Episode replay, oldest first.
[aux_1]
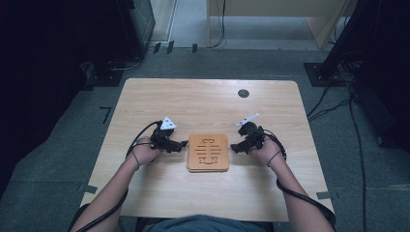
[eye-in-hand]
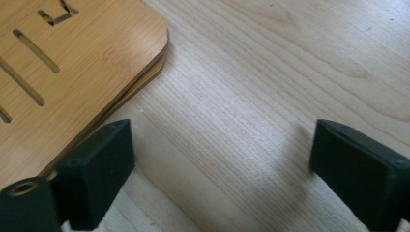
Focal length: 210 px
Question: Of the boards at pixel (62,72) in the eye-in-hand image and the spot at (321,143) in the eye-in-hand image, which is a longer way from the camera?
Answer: boards at pixel (62,72) in the eye-in-hand image

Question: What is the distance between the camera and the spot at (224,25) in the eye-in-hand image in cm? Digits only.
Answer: 11.5

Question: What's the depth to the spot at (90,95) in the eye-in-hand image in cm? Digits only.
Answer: 9.8

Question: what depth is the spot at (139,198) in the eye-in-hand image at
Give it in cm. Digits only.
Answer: 9.7

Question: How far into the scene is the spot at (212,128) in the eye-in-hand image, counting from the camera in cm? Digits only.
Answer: 10.3

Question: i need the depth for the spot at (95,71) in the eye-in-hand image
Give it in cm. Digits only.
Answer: 10.1

